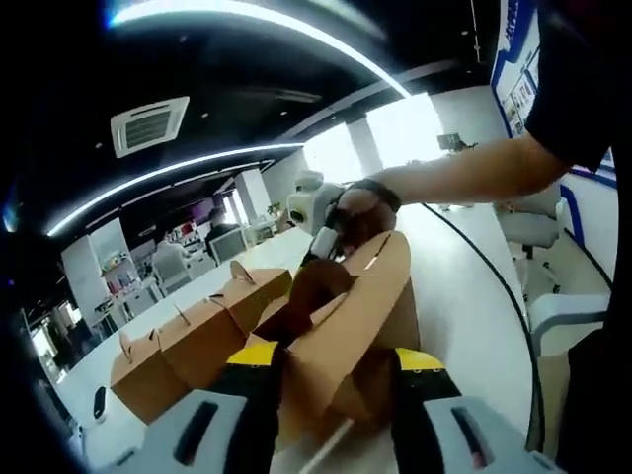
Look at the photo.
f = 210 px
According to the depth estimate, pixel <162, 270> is 192.8cm from the camera.
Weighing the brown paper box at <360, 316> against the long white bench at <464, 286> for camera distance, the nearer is the brown paper box.
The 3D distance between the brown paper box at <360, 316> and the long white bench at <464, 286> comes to 20.1cm.
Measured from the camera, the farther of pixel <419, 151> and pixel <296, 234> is pixel <419, 151>.
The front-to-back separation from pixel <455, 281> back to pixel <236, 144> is 321.8cm.
